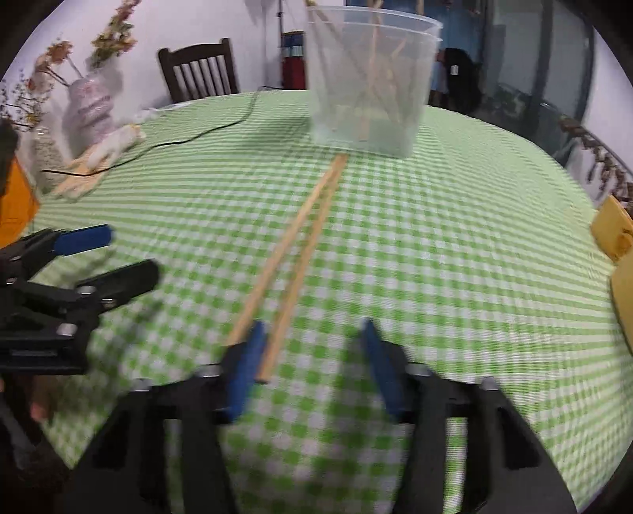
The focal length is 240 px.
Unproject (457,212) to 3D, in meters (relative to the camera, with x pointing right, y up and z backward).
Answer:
(0.133, 0.046, -0.196)

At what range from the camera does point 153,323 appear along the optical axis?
12.9cm

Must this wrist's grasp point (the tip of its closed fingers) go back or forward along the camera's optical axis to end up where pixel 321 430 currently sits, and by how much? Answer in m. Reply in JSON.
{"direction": "back", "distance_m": 0.035}

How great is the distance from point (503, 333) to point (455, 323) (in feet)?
0.132

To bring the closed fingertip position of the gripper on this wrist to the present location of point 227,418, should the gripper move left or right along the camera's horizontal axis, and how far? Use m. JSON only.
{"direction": "left", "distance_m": 0.029}

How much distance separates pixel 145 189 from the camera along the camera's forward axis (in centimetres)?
23.3

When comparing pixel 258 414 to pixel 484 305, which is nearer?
pixel 258 414

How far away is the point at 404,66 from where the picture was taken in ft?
0.575

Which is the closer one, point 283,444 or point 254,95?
point 283,444

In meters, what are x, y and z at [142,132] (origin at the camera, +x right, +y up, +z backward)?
(-0.357, 0.267, -0.357)

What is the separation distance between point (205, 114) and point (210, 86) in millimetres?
530

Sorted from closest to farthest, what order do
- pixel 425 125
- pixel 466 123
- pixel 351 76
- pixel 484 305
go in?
pixel 484 305
pixel 351 76
pixel 425 125
pixel 466 123

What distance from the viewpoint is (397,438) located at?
0.090 metres

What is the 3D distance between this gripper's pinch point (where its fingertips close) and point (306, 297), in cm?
2.1

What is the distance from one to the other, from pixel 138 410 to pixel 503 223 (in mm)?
297

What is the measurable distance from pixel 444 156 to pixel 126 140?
0.553 metres

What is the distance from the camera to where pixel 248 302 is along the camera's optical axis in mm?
140

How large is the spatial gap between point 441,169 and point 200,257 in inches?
10.67

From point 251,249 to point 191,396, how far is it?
117mm

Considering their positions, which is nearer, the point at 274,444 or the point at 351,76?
the point at 274,444

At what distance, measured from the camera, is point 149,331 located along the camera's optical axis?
124mm

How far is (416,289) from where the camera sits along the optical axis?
145 millimetres

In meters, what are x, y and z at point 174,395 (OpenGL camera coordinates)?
(-0.047, -0.045, -0.063)

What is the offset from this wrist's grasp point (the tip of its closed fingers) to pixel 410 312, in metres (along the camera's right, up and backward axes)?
(0.056, 0.006, -0.006)

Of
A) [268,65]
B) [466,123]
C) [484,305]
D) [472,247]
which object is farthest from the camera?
[268,65]

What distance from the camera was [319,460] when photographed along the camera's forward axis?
85 millimetres

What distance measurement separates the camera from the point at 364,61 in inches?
7.18
